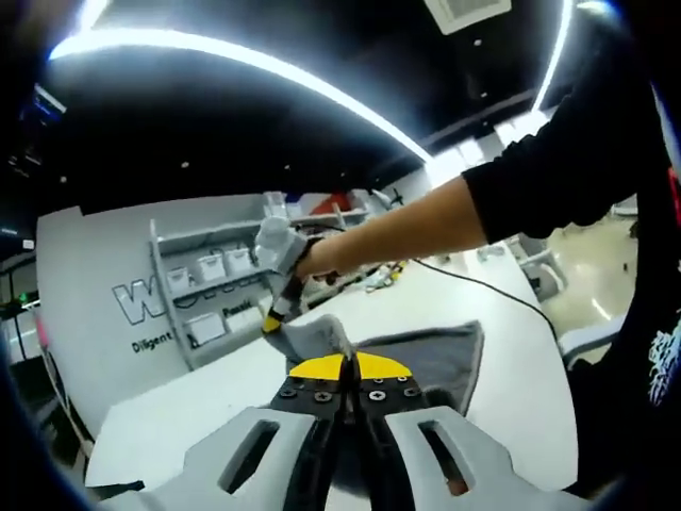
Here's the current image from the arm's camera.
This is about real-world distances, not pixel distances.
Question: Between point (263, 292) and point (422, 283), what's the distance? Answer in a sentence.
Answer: The vector from point (263, 292) to point (422, 283) has a length of 2.60 m.

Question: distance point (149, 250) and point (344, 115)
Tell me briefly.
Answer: distance from point (149, 250) to point (344, 115) is roughly 3.13 m

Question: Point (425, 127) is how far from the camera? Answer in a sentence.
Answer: The estimated depth of point (425, 127) from the camera is 3.99 m.

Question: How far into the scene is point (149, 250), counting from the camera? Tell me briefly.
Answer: The range from the camera to point (149, 250) is 1.92 m.

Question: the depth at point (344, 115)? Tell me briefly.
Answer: The z-distance from the camera to point (344, 115) is 2.80 m.

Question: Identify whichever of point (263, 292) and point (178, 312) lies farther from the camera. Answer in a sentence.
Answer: Seen from the camera, of point (263, 292) and point (178, 312) the further one is point (263, 292).

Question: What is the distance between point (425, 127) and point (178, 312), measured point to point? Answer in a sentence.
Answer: The vector from point (425, 127) to point (178, 312) has a length of 5.28 m.

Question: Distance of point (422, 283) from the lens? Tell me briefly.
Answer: The camera is separated from point (422, 283) by 0.90 m.

